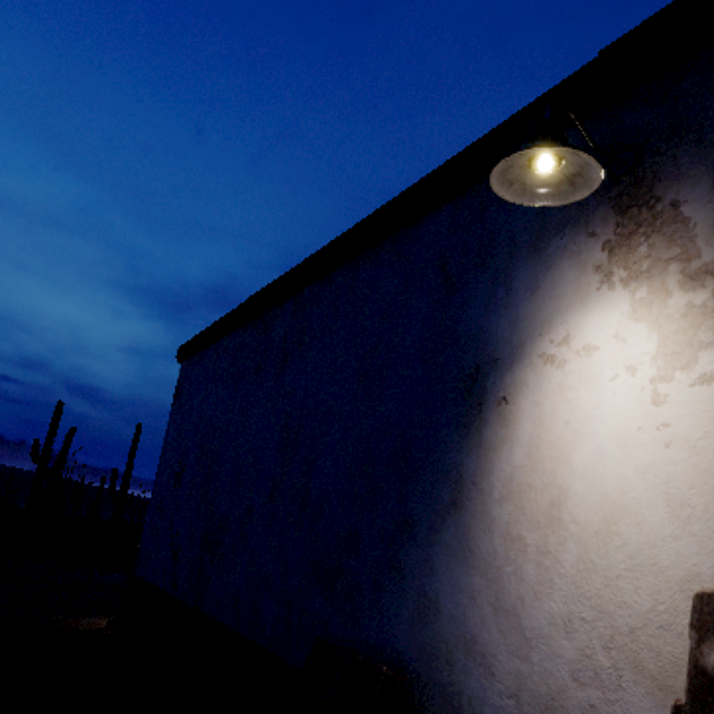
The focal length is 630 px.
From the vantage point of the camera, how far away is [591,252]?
10.2 ft

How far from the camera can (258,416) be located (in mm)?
6359

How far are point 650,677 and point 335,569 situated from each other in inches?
92.1

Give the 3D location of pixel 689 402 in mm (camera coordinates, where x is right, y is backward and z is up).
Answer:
(1262, -2509, -168)

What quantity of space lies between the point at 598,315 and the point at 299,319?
11.6ft

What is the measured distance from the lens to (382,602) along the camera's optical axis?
3.82 m

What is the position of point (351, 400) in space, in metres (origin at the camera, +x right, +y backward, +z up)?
(-0.05, -4.79, -0.32)

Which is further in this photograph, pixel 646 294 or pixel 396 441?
pixel 396 441

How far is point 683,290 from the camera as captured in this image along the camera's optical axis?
2.65 meters

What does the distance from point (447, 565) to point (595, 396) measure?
4.00ft

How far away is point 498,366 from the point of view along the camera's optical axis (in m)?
3.48

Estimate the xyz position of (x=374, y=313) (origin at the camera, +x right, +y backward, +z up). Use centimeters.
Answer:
(13, -482, 34)

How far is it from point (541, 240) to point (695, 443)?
54.7 inches

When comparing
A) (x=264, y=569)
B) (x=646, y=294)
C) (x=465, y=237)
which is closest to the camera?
(x=646, y=294)

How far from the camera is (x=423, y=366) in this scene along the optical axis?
4.08 metres

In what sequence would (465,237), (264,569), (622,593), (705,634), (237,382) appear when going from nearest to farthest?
(705,634) < (622,593) < (465,237) < (264,569) < (237,382)

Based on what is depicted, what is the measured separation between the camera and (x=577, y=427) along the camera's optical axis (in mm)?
2928

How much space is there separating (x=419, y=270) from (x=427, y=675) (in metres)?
2.49

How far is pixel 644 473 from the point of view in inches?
102

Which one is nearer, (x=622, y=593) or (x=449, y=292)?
(x=622, y=593)

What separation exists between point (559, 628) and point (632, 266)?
62.6 inches

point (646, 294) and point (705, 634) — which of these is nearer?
point (705, 634)

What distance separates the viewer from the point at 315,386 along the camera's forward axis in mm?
5387
